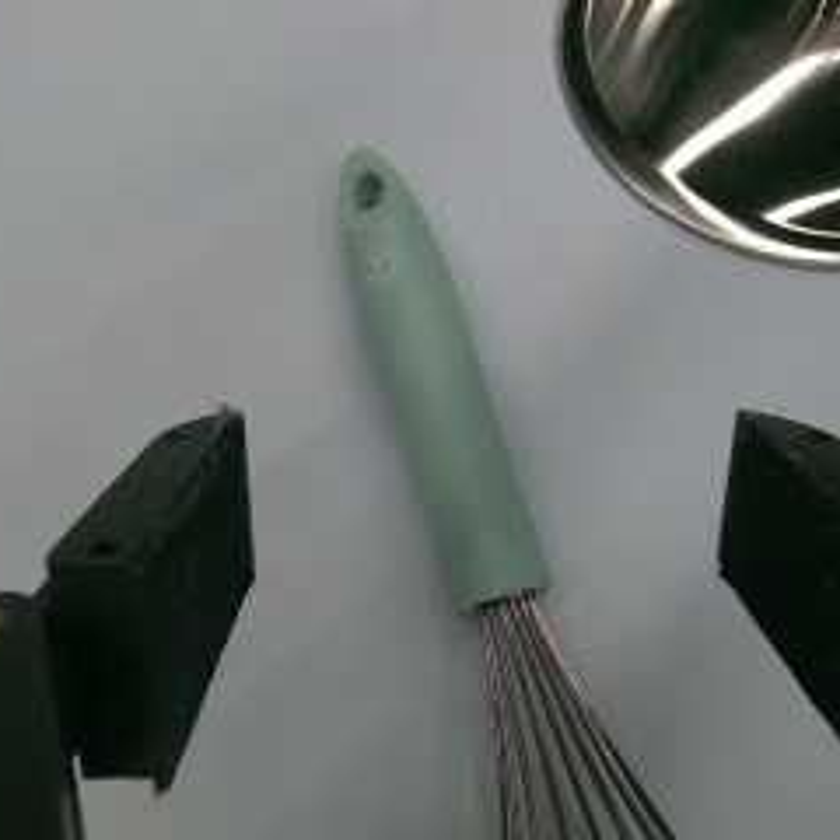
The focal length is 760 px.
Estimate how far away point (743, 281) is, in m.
0.199
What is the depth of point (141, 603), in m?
0.069
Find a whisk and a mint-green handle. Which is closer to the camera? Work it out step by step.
Whisk: pixel (565, 778), depth ≈ 15.7 cm
Mint-green handle: pixel (407, 295), depth ≈ 17.8 cm
Comparison: 15.7 < 17.8
Closer to the camera: whisk
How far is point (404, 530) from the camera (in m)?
0.182
